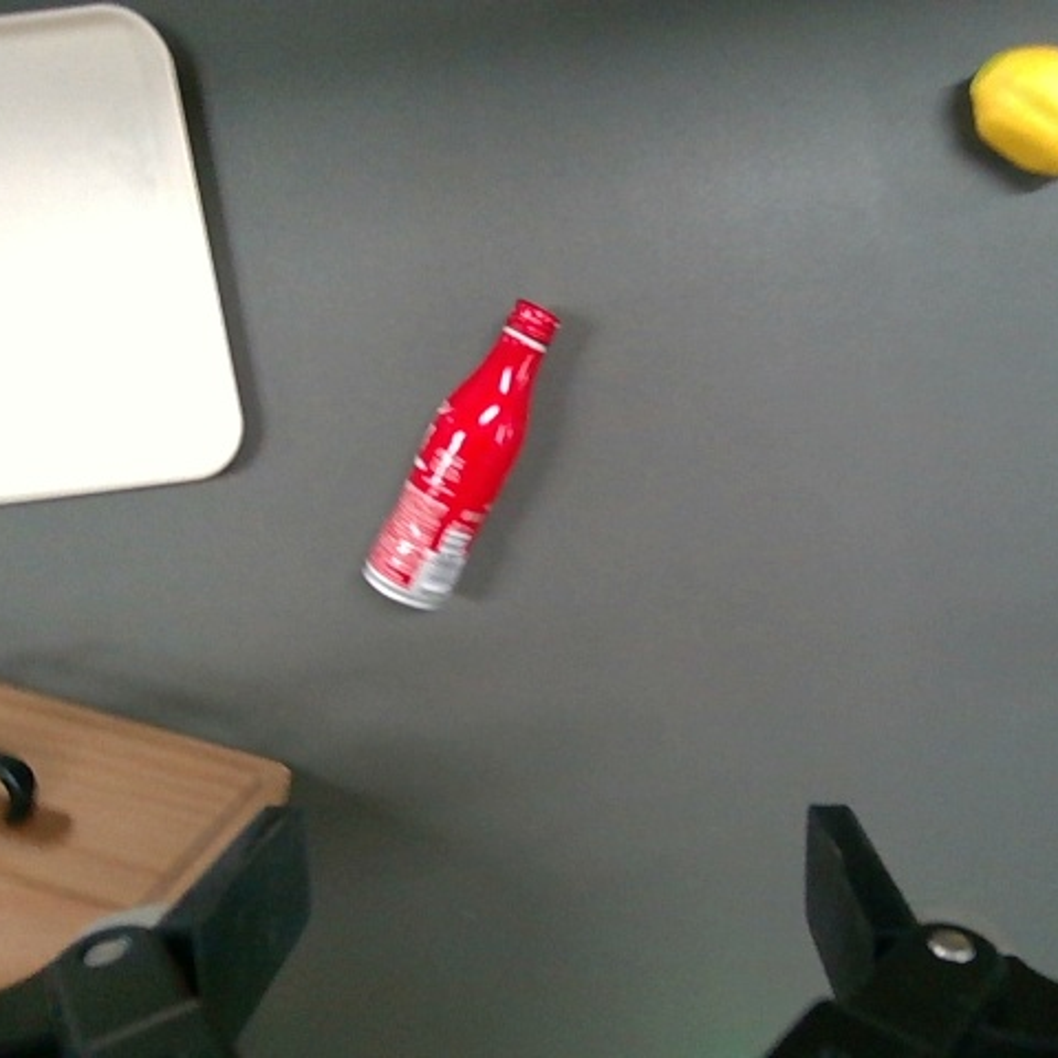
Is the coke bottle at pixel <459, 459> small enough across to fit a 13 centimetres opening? Yes
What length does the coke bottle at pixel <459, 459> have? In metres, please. 0.189 metres
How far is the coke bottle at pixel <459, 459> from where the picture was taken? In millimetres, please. 473 millimetres
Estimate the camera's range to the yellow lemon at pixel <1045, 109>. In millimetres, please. 450 millimetres
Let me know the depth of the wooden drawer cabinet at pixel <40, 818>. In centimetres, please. 43.6 centimetres
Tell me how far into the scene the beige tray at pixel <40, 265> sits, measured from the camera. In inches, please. 20.0 inches
